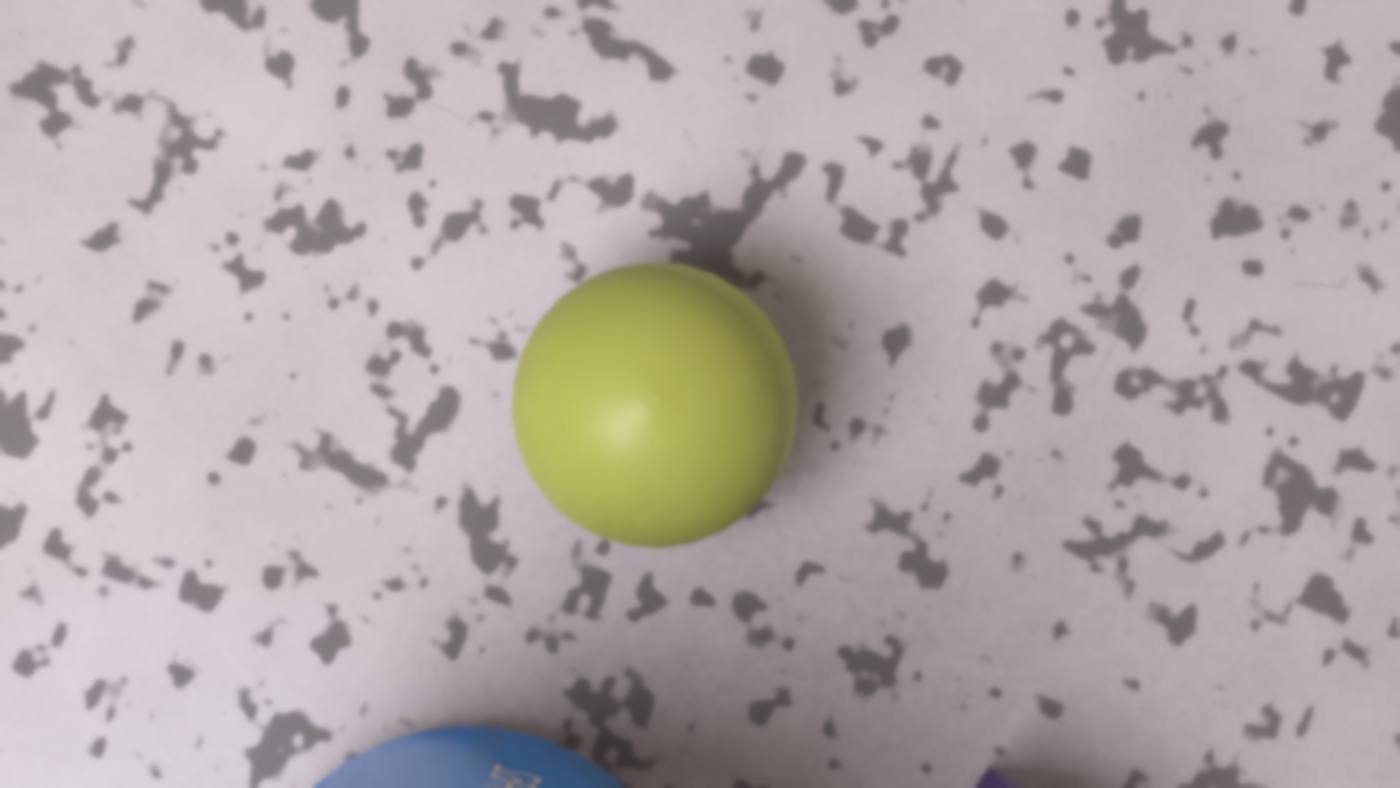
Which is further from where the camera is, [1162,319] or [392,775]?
[1162,319]

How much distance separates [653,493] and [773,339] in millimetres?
29

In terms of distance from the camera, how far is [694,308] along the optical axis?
0.285m

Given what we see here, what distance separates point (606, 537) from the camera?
0.295m

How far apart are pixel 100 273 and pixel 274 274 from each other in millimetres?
27

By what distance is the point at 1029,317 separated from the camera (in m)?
0.321

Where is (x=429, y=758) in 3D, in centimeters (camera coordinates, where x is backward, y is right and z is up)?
(-28.1, -3.7, -5.0)

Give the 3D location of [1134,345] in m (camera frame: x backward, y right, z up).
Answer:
(-0.321, 0.068, 0.008)

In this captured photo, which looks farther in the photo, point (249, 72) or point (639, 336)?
point (249, 72)

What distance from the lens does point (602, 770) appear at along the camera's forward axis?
313 millimetres

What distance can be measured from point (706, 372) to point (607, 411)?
1.5 centimetres

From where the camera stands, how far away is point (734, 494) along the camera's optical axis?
28.7 centimetres

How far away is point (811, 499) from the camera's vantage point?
12.60 inches

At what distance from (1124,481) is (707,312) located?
7.9 cm

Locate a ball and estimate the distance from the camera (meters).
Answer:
[654,405], 0.278 meters

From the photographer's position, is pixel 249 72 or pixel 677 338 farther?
pixel 249 72

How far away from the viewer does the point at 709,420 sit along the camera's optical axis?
0.919ft

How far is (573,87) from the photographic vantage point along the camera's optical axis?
32.2cm
